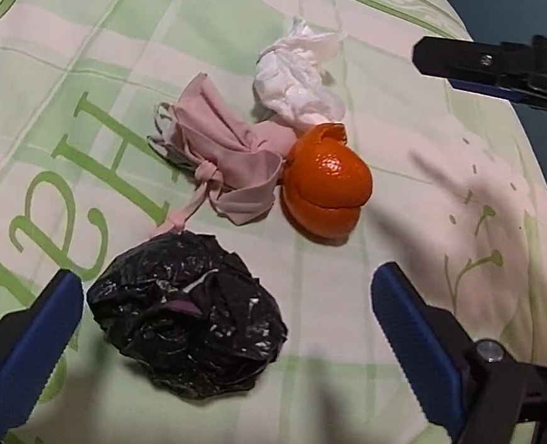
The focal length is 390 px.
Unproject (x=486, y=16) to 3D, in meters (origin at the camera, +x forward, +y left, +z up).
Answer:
(0.952, -0.688, 0.598)

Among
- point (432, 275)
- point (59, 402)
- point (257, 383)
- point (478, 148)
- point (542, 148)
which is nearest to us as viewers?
point (59, 402)

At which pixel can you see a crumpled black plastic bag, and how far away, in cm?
[188, 314], 12.5 cm

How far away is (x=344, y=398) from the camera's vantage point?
176 mm

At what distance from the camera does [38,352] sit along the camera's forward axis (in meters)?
0.081

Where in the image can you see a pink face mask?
(226, 156)

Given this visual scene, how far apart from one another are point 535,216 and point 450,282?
163mm

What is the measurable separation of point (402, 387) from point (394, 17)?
418mm

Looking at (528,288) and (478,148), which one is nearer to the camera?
(528,288)

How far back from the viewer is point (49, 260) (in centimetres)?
15.5

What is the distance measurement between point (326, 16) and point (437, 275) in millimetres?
289

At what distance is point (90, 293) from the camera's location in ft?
0.465

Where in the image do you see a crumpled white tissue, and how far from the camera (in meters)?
(297, 81), 0.239 meters

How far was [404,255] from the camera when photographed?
9.47 inches

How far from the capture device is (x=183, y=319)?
0.127 m

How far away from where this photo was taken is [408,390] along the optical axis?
0.187m

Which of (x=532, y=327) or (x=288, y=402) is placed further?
(x=532, y=327)

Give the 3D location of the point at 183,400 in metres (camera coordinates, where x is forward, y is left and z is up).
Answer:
(0.152, 0.036, -0.079)

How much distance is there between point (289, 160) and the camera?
0.214 metres

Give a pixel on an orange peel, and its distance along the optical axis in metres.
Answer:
[327,185], 0.199 metres

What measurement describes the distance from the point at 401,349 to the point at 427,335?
0.054 feet
